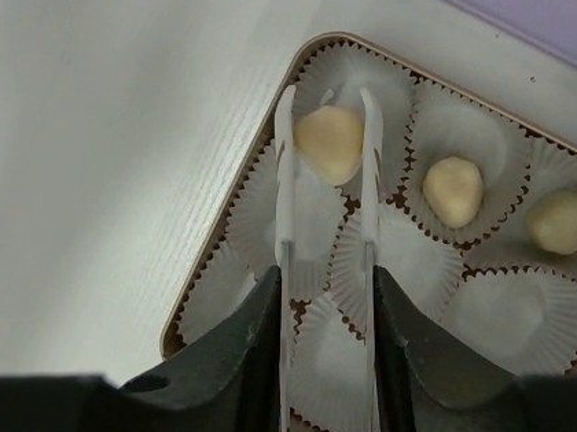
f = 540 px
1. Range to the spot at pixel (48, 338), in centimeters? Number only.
34.7
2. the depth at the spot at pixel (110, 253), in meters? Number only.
0.330
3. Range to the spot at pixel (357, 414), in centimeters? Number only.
28.1
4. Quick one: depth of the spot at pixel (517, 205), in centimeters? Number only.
24.2
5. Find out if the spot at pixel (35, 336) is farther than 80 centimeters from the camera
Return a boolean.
False
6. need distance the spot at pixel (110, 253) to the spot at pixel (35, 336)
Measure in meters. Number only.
0.076
